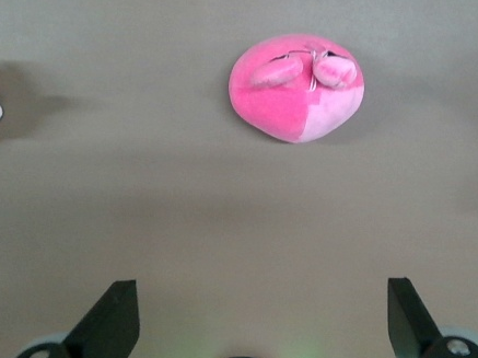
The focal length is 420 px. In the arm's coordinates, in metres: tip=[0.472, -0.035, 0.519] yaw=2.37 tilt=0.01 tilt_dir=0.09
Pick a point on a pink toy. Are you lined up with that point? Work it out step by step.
Pink toy: pixel (294, 85)
Going straight down, the gripper lands at: (282, 136)
Gap right in the image ~ 0.018 m
Gap up in the image ~ 0.070 m
Image right, in the arm's axes = (cos(yaw), sin(yaw)) = (cos(2.37), sin(2.37)) = (-0.717, 0.697)
Image up, in the arm's axes = (-sin(yaw), cos(yaw)) = (-0.697, -0.717)
Move = gap right * image right + gap up * image up = 0.018 * (-0.717, 0.697) + 0.070 * (-0.697, -0.717) = (-0.062, -0.038) m
Target = tip + move = (0.472, -0.035) + (-0.062, -0.038) = (0.410, -0.073) m
Distance to move = sqrt((-0.062)**2 + (-0.038)**2) = 0.073 m
Lined up (within 0.02 m)? 0.073 >= 0.02, so no
